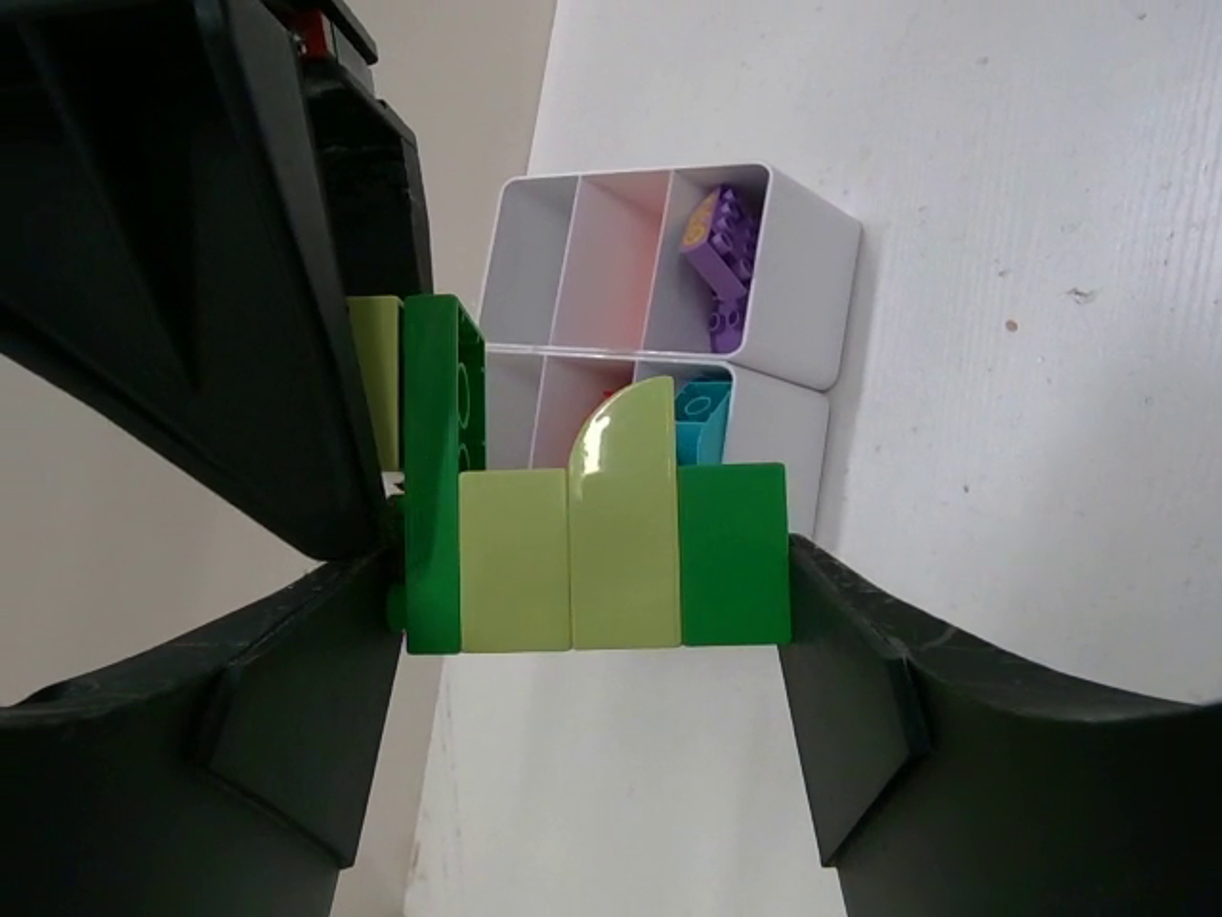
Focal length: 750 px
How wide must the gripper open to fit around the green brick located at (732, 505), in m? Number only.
0.018
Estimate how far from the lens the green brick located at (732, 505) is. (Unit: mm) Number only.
129
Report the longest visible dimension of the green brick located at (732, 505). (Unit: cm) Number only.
3.1
